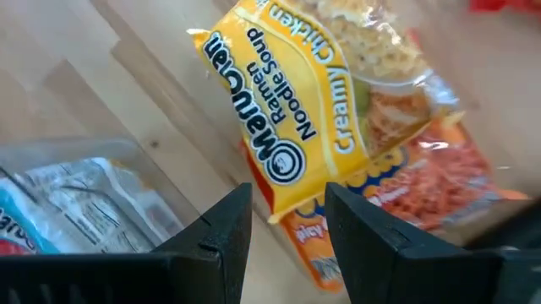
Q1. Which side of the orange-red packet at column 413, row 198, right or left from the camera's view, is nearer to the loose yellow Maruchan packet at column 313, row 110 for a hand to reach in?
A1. Left.

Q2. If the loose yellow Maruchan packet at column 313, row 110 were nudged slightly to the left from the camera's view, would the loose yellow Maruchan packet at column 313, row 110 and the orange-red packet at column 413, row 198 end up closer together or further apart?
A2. Further apart.

